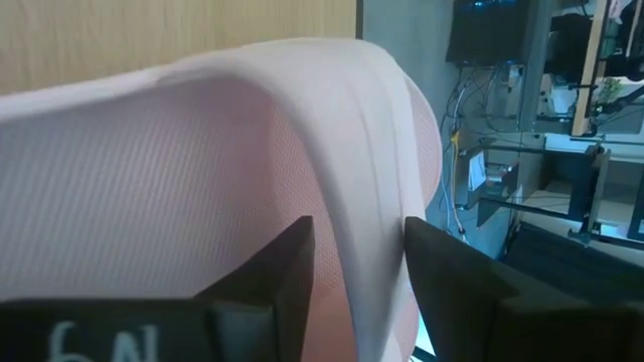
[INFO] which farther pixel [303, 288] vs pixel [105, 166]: Pixel [105, 166].
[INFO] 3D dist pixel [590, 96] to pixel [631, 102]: 2.1 ft.
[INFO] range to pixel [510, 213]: 13.5 ft.
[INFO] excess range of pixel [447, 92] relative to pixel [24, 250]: 7.4 ft.
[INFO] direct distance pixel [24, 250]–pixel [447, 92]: 8.4 ft.
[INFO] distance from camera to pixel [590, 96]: 6.6 ft.
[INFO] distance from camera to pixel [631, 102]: 7.6 ft.
